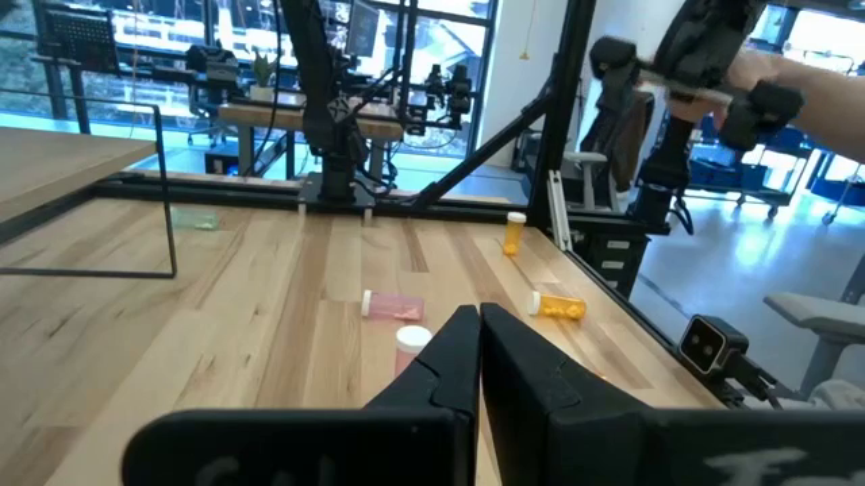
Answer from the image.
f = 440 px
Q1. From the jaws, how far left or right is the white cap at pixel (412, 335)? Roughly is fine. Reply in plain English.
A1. My estimate is 0.03 m left.

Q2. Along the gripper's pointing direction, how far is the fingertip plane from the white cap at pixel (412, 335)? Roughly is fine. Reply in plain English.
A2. That'd be 0.18 m.

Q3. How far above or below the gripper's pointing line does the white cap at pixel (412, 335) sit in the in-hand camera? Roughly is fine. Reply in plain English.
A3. 0.12 m down in the tool frame.

